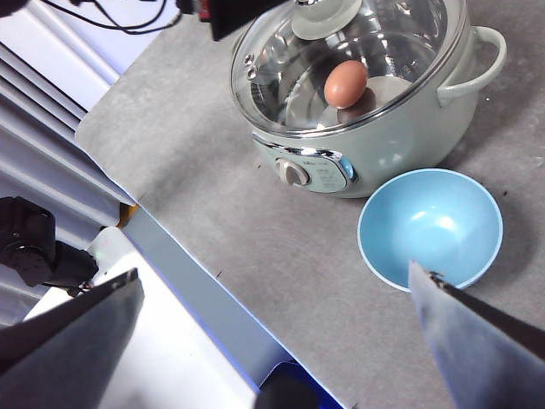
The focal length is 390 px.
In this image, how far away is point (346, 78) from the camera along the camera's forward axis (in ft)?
1.393

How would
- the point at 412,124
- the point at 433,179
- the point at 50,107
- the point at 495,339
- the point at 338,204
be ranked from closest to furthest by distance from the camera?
the point at 495,339 → the point at 412,124 → the point at 433,179 → the point at 338,204 → the point at 50,107

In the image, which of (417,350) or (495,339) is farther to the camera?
(417,350)

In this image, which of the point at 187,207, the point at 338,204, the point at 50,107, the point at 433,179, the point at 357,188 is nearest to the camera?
the point at 433,179

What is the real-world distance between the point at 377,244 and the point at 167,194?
0.348 m

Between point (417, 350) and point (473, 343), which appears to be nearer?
point (473, 343)

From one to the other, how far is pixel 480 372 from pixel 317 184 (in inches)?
12.13

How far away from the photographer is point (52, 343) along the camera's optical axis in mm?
85

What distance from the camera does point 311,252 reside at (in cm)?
44.7

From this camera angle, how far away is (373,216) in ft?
1.260

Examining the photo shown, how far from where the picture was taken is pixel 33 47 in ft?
4.115

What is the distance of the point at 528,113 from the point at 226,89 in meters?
0.437

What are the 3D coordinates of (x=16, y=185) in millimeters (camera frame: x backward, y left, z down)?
(-1423, 912, -68)

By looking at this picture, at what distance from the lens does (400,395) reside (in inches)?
13.49

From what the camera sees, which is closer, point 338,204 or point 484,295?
point 484,295

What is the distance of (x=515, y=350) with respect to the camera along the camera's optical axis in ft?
0.278

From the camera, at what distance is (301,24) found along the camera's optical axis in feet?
1.205

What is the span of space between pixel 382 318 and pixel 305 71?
293 millimetres

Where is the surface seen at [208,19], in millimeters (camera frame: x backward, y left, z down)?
(-328, 53, -154)

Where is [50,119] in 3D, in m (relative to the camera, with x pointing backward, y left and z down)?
(-1.401, 0.781, -0.300)

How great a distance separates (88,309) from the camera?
0.324 feet

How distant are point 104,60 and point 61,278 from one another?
3.551 feet

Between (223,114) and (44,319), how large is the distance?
56.7cm
